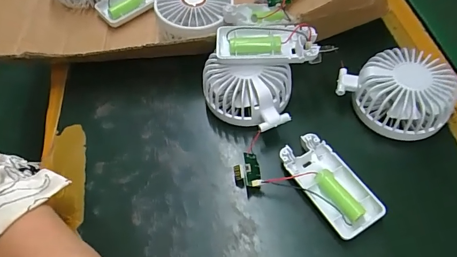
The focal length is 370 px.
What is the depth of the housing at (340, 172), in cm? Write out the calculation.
Edge pixels: (300, 136), (371, 224)
Actual span ≈ 9.8 cm
Span in pixels = √((371 - 300)² + (224 - 136)²) = 113 px
Distance from the camera = focal length × actual span / span in pixels = 370 × 9.8 / 113 = 32.1 cm
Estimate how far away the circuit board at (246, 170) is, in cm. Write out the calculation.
Edge pixels: (246, 152), (246, 187)
Actual span ≈ 3.1 cm
Span in pixels = 187 - 152 = 35 px
Distance from the camera = focal length × actual span / span in pixels = 370 × 3.1 / 35 = 32.8 cm
